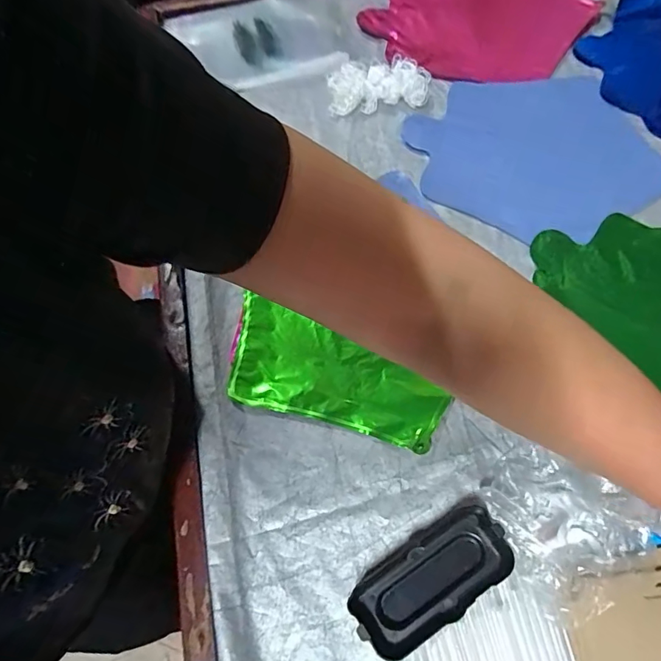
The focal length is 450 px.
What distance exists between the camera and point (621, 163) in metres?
0.447

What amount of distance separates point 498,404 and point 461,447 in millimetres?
101

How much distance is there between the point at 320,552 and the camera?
0.313 meters

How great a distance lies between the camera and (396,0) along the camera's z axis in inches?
22.80

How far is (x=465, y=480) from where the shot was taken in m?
0.321

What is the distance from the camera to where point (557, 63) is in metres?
0.513

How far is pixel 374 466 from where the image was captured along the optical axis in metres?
0.337

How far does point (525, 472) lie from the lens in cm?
31.4

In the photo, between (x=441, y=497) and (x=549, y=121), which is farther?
(x=549, y=121)

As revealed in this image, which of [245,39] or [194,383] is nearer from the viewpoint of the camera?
[194,383]

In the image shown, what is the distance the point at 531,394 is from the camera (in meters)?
0.229

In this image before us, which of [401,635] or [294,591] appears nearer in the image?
[401,635]

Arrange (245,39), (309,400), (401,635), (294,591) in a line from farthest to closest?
(245,39) → (309,400) → (294,591) → (401,635)

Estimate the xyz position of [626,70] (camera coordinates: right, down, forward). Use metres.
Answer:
(0.329, -0.284, 0.504)

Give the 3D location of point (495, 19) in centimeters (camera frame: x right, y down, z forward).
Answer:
(19.6, -35.8, 56.1)

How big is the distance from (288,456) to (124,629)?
0.306 meters

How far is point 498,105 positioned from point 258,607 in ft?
1.701

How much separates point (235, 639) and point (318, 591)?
60 millimetres

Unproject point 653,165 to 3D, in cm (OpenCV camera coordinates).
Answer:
(32.0, -16.1, 43.4)

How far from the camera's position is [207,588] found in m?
0.304

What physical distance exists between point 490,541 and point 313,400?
6.77 inches

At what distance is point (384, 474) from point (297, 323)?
0.501 feet

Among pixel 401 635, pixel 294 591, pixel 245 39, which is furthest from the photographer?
pixel 245 39
